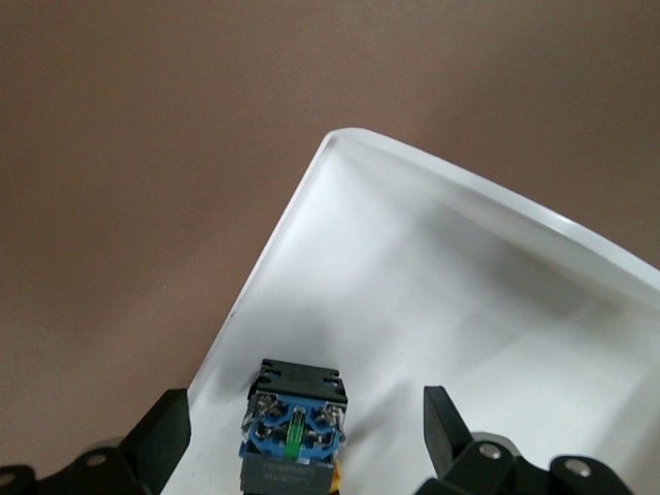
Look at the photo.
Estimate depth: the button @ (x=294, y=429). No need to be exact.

14 cm

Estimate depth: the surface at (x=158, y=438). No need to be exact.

12 cm

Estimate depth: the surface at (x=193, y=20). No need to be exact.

33 cm

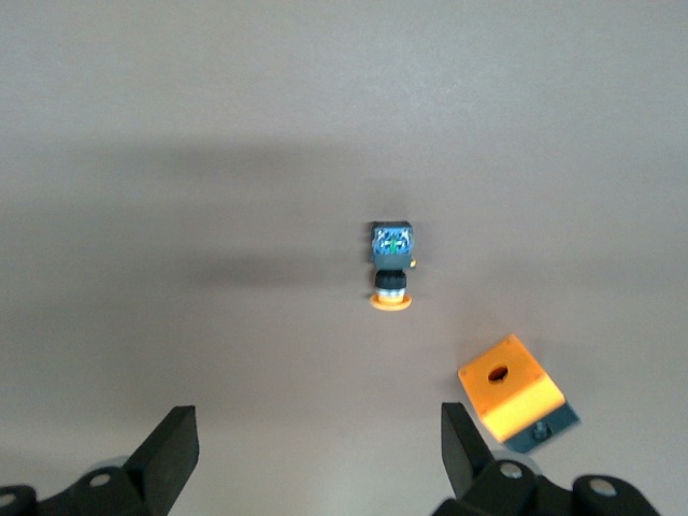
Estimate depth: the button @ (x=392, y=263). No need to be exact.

37 cm

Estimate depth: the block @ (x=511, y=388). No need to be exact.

37 cm

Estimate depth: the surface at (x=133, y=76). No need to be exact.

34 cm

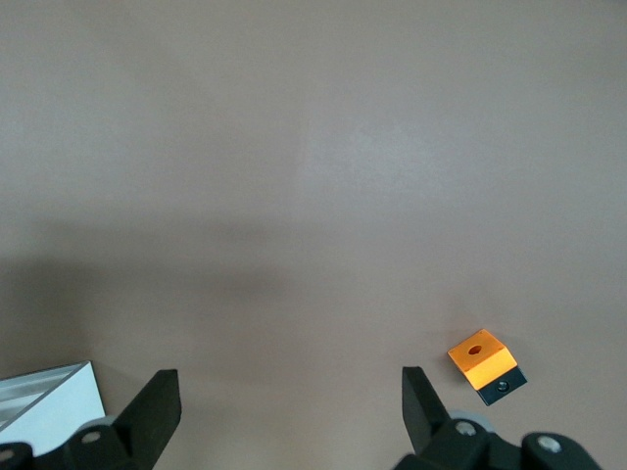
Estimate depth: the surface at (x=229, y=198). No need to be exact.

58 cm

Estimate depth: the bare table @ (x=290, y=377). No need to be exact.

62 cm

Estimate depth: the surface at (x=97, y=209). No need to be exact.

59 cm

